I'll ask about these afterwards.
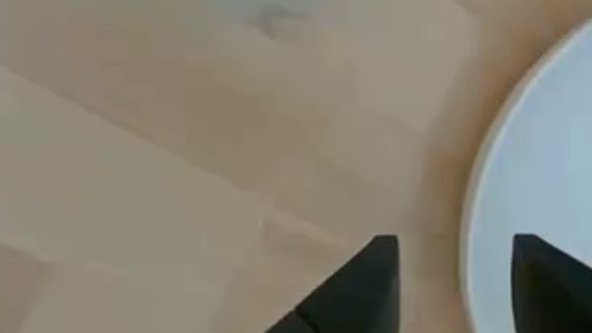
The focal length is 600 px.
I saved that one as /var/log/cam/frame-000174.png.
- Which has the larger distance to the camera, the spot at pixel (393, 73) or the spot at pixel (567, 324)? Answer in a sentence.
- Comparing the spot at pixel (567, 324) and the spot at pixel (393, 73), the more distant object is the spot at pixel (393, 73).
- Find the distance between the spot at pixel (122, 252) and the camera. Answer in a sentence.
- Relative to the camera, the spot at pixel (122, 252) sits at a depth of 8 in.
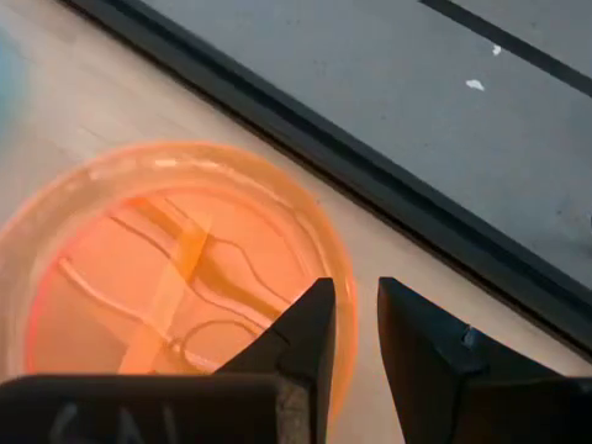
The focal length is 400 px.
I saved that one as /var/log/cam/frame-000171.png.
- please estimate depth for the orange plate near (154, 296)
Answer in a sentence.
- In camera coordinates, the orange plate near (154, 296) has a depth of 7 in.
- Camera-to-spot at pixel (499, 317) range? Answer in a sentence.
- The z-distance from the camera to the spot at pixel (499, 317) is 7 in.
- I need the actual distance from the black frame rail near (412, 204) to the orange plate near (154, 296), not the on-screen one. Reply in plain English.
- Straight-line distance, the black frame rail near (412, 204) to the orange plate near (154, 296): 5 in.
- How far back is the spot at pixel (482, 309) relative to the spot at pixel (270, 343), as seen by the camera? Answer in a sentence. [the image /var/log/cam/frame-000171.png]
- Relative to the spot at pixel (270, 343), the spot at pixel (482, 309) is further back by 4 in.
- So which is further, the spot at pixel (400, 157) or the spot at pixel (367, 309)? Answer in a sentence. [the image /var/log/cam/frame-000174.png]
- Of the two, the spot at pixel (400, 157) and the spot at pixel (367, 309), the farther is the spot at pixel (400, 157).
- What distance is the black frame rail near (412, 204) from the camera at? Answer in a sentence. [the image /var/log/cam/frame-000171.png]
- The black frame rail near (412, 204) lies at roughly 7 in from the camera.
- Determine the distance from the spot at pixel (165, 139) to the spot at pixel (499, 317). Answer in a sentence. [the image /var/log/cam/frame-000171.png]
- The vector from the spot at pixel (165, 139) to the spot at pixel (499, 317) has a length of 7 in.
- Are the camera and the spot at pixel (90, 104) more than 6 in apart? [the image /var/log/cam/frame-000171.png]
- yes
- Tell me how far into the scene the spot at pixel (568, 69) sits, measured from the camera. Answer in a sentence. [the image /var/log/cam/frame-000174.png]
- The camera sees the spot at pixel (568, 69) at a depth of 9 in.
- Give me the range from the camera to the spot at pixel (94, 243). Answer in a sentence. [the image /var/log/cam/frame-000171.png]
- From the look of it, the spot at pixel (94, 243) is 7 in from the camera.
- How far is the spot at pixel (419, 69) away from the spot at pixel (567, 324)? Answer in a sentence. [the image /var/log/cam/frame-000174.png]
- The segment joining the spot at pixel (419, 69) and the spot at pixel (567, 324) has a length of 6 in.
